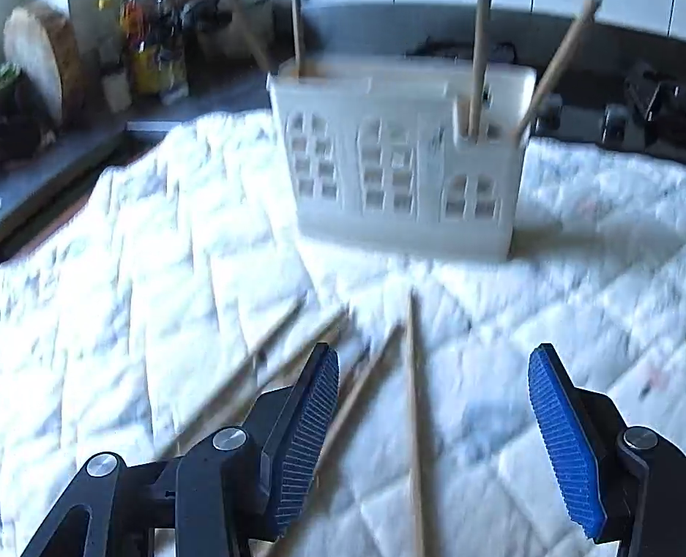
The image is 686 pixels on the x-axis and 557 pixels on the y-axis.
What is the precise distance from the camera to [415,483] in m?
0.224

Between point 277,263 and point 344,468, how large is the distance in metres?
0.190

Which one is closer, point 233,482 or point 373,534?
point 233,482

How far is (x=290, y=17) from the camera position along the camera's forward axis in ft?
3.359

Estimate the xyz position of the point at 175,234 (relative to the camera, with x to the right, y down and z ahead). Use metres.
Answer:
(-0.169, -0.040, 0.429)

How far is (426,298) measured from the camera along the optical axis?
0.329m

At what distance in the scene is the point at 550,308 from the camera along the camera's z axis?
304 mm

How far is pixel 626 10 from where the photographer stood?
0.716 metres

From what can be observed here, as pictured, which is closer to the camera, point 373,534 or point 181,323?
point 373,534

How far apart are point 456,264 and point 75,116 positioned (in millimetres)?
904

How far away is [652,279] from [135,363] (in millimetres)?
412

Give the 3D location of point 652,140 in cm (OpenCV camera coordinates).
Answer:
(46.6, -20.7, 54.6)

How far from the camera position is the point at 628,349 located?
264mm

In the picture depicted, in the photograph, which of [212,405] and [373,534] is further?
[212,405]

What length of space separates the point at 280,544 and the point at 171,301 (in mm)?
217

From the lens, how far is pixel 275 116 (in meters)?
0.332

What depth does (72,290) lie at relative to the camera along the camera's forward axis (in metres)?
0.382

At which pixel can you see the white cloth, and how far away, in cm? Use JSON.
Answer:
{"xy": [637, 329], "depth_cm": 27.4}
